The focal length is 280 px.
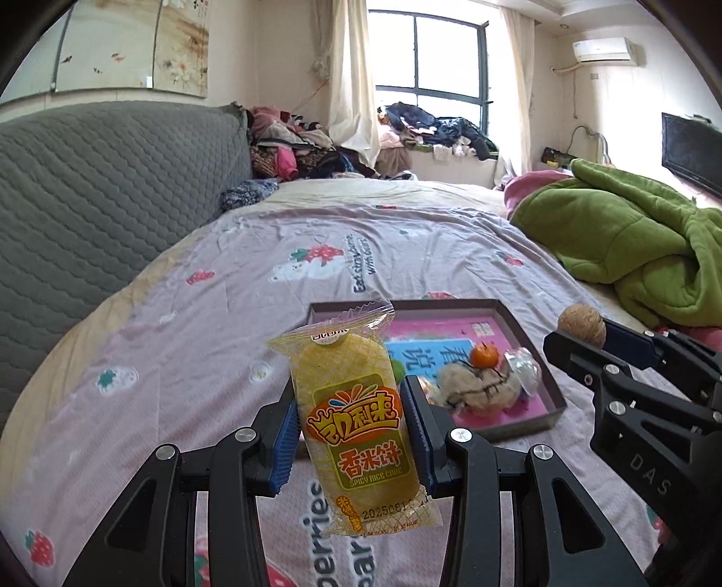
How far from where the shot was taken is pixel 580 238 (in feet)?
1.800

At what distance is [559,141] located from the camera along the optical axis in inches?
82.91

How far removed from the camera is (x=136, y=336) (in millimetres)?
364

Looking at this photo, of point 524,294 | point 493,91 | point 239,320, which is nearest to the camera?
point 239,320

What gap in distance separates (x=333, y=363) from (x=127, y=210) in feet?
2.825

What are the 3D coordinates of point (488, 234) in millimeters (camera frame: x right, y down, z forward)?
(375, -213, 711)

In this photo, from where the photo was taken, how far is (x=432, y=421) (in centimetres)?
8.0

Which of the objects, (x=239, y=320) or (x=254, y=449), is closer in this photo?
(x=254, y=449)

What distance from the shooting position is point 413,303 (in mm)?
414

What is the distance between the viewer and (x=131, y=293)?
0.492 meters

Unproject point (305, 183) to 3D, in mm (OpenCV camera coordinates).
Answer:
(-291, -721, 1463)

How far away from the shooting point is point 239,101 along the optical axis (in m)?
1.625

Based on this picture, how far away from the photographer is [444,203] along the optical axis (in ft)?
3.484

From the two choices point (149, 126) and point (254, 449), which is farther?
point (149, 126)

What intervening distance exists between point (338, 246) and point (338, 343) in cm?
55.5

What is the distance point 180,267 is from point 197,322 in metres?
0.257

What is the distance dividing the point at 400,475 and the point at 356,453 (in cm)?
1.9

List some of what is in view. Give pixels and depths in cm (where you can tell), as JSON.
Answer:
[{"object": "shared tray", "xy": [481, 312], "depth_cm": 41.6}, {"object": "bedspread", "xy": [203, 343], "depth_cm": 36.7}, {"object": "yellow rice cake packet", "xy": [357, 425], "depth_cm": 9.3}, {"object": "shallow box", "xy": [537, 361]}]
